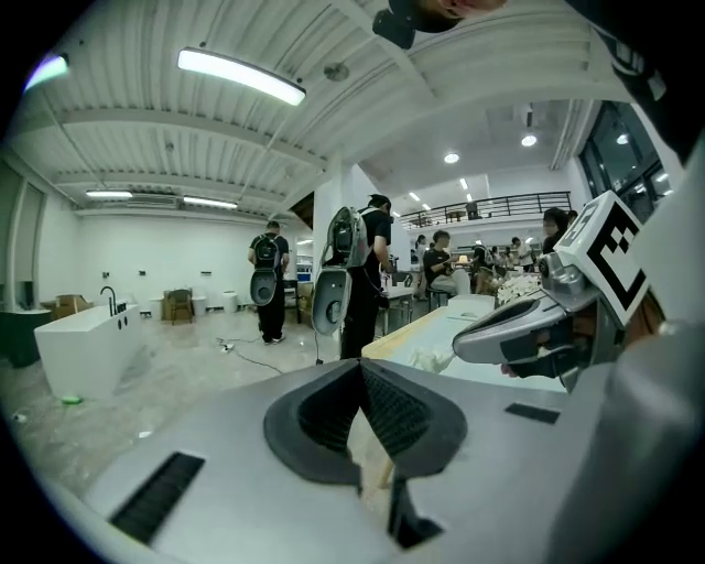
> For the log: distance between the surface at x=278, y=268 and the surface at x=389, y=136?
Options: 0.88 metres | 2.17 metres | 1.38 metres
2.17 metres
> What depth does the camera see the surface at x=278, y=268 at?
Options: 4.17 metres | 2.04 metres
2.04 metres
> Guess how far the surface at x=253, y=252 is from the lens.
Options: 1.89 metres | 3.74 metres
1.89 metres
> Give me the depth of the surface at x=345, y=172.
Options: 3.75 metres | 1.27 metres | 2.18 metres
2.18 metres
